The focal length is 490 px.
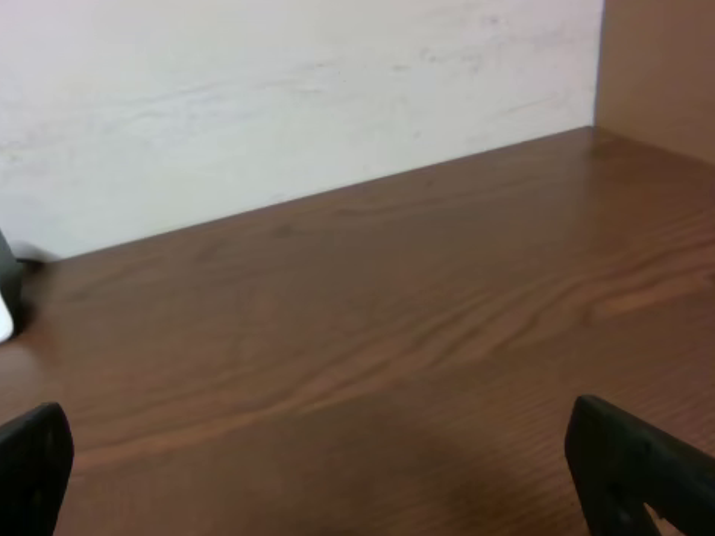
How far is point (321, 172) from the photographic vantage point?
2.049ft

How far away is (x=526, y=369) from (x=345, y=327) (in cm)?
13.7

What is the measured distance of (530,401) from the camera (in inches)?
12.52

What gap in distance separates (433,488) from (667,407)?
14.8 centimetres

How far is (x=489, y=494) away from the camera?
0.876 feet

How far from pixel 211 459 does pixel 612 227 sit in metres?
0.411

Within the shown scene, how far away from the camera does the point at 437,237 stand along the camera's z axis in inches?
20.01

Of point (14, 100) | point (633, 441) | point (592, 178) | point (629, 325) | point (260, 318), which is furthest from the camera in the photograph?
point (592, 178)

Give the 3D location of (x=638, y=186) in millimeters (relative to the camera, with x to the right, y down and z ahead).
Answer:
(298, -88, 555)

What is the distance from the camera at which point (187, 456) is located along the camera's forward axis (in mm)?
304

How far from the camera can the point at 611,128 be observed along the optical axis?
2.286ft

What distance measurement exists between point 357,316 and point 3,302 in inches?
12.63

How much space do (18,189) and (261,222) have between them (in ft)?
0.893

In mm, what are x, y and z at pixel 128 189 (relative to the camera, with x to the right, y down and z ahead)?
(-267, -92, 550)

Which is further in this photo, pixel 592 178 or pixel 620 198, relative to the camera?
pixel 592 178

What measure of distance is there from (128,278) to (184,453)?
0.879ft

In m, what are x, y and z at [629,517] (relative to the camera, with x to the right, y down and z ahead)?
(0.045, 0.042, 0.086)

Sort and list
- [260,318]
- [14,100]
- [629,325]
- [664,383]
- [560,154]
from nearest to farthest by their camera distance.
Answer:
[664,383] < [629,325] < [260,318] < [14,100] < [560,154]

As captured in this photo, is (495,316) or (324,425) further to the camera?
(495,316)

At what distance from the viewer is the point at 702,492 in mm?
69

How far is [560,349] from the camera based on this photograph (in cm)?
35.4

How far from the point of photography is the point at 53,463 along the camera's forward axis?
0.272 feet

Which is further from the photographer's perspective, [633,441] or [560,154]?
[560,154]
